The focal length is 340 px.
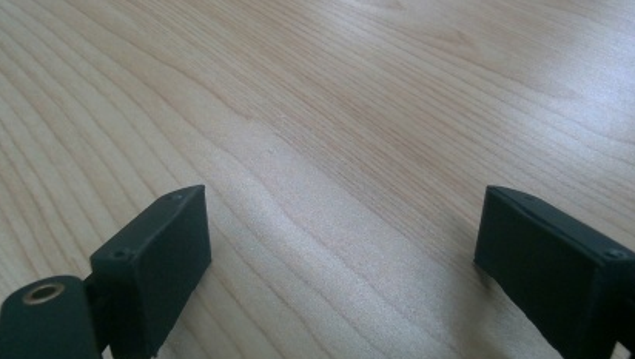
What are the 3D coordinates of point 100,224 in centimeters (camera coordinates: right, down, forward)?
(-6.9, 1.4, 10.5)

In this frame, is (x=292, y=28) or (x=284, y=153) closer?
(x=284, y=153)

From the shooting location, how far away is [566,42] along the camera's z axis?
0.485 feet

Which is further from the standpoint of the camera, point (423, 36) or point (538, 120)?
point (423, 36)

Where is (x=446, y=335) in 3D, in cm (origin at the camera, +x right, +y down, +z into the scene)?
(3.5, 4.2, 9.0)

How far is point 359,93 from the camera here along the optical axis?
0.435 feet

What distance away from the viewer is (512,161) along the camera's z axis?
0.117 metres

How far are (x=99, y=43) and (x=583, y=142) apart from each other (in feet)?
0.655

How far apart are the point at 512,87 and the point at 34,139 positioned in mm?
184

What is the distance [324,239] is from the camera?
10.3cm

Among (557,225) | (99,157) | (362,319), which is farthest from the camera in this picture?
(99,157)

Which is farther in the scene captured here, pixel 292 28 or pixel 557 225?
pixel 292 28

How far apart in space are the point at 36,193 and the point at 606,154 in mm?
197

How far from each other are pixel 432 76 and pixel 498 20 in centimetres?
5.1

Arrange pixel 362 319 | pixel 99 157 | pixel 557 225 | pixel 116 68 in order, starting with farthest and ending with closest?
pixel 116 68 > pixel 99 157 > pixel 362 319 > pixel 557 225

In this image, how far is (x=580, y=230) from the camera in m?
0.064

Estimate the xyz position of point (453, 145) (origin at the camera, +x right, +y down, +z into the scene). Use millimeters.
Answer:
(49, -12, 120)

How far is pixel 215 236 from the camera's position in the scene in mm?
104

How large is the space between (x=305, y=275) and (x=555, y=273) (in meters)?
0.060

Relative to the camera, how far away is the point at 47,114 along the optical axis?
0.416 ft

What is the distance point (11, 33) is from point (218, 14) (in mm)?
92

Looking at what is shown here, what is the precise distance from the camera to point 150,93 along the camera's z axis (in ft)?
0.433

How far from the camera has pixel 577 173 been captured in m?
0.115
